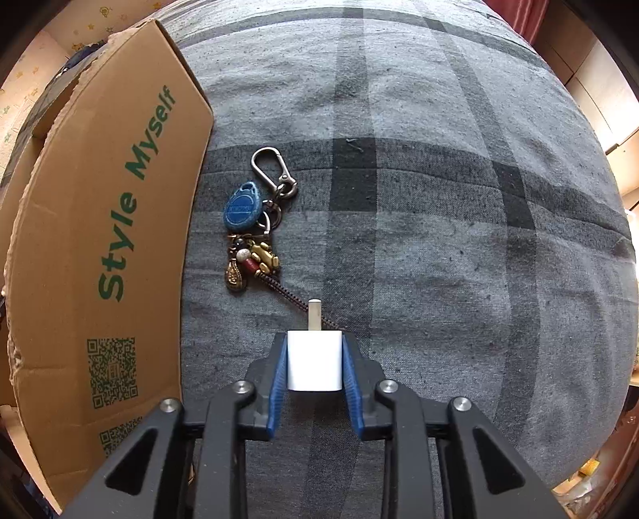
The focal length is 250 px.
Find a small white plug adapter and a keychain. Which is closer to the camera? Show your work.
Small white plug adapter: at (315, 365), depth ≈ 10.9 cm
Keychain: at (255, 223), depth ≈ 14.5 cm
Depths: 10.9 < 14.5
Closer: small white plug adapter
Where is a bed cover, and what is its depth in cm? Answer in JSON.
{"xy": [459, 239], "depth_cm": 12.7}
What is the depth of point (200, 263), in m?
0.146
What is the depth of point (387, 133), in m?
0.142
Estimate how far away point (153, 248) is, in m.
0.113
